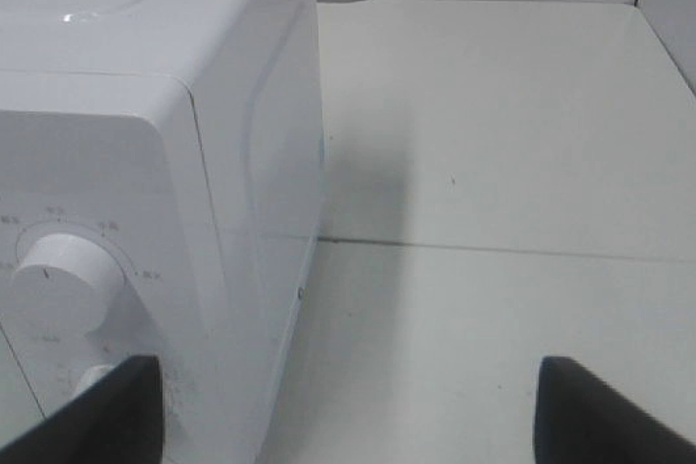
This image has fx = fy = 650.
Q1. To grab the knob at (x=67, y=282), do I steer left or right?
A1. left

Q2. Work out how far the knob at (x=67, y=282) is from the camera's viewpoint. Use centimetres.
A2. 24.6 centimetres

